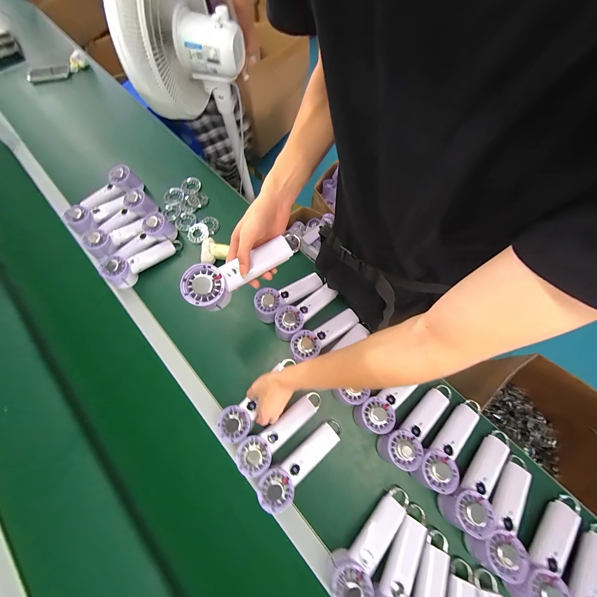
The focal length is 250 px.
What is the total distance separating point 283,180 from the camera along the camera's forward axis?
0.389 metres

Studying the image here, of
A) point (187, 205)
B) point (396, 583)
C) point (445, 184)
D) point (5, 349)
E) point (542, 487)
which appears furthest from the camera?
point (5, 349)

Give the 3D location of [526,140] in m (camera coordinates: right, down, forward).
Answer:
(0.133, -0.092, 0.148)

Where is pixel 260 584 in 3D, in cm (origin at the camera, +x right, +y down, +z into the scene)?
(-9.3, 69.6, 61.6)

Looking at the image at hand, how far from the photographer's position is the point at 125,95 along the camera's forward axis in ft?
4.299

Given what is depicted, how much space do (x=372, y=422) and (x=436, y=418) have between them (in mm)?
148

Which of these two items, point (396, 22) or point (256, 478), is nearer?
point (396, 22)

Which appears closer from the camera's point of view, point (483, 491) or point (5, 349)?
point (483, 491)

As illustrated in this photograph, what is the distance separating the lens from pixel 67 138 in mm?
1110

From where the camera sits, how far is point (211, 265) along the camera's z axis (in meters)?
0.381

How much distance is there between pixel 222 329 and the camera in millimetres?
692

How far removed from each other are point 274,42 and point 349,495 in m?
2.303

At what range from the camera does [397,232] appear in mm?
294

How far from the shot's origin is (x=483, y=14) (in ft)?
0.443

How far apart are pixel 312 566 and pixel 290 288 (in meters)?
0.526

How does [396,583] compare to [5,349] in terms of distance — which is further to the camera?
[5,349]

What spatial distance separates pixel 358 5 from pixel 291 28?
14.1cm

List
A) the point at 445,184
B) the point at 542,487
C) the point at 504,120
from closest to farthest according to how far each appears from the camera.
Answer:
1. the point at 504,120
2. the point at 445,184
3. the point at 542,487

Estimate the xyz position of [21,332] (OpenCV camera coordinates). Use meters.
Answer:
(-1.311, 0.159, 1.198)

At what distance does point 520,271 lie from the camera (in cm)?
17.6

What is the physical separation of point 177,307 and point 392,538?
682mm

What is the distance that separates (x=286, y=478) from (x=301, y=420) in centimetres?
10.1

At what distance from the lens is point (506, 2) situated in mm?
127
